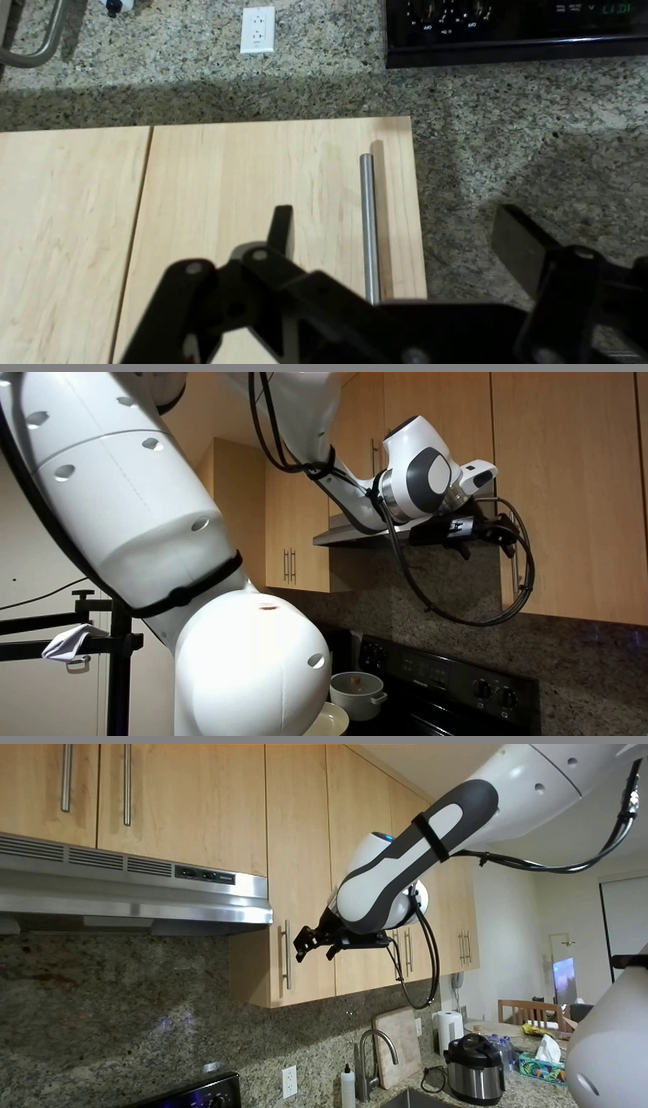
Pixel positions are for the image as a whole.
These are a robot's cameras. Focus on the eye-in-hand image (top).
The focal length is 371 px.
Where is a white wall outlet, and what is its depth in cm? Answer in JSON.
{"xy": [258, 31], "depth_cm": 76.6}
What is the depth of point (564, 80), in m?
0.677
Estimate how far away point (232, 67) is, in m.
0.745
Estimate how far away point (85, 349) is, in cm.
29.6
